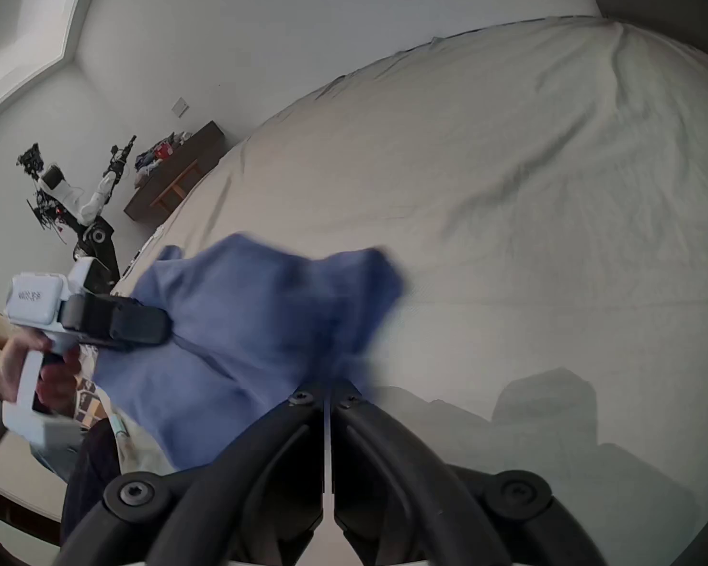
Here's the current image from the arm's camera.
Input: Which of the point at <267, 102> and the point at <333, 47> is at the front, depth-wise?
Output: the point at <333, 47>
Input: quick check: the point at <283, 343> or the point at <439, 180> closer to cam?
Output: the point at <283, 343>
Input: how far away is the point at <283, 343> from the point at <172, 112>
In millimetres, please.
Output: 2191 millimetres
